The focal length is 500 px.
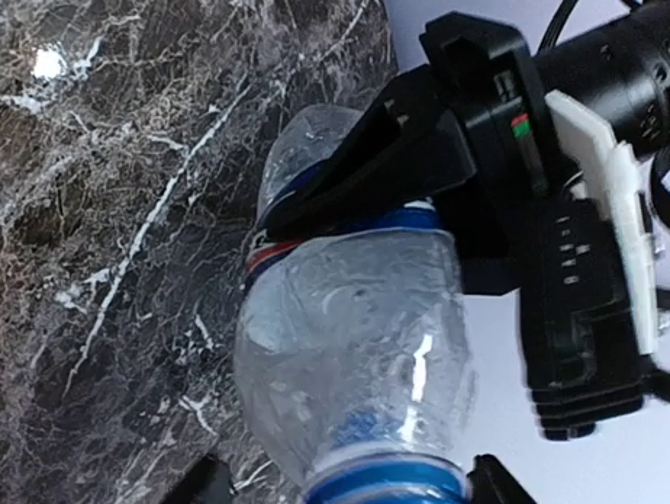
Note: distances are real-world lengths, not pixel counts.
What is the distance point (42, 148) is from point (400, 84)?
0.210 meters

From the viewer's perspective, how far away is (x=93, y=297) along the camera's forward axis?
1.005 feet

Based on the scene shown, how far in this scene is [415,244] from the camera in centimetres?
14.0

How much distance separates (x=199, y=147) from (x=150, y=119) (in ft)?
0.174

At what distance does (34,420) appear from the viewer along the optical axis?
0.902 feet

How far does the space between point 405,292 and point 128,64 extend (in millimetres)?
262

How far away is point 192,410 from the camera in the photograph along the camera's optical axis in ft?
1.344

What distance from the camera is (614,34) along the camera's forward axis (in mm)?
146

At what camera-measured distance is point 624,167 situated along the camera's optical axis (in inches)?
3.78

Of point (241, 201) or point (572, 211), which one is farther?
point (241, 201)

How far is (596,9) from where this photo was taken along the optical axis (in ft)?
1.541

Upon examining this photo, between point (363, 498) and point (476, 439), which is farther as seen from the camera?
point (476, 439)

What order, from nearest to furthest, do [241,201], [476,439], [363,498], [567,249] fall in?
[363,498], [567,249], [241,201], [476,439]

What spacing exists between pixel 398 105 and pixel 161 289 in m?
0.255

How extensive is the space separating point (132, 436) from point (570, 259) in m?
0.363

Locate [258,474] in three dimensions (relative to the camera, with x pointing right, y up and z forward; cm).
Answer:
(-8.5, -24.8, 51.5)

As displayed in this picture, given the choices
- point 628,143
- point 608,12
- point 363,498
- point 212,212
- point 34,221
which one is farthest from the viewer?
point 608,12

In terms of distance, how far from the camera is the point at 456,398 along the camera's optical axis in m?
0.106

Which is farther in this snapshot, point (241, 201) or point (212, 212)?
point (241, 201)

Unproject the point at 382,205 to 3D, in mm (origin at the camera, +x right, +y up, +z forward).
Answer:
(15, 15, 157)

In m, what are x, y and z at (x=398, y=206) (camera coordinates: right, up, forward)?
(0.020, 0.014, 0.156)

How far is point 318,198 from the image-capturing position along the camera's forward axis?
0.577ft

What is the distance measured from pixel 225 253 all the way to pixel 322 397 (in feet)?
1.050
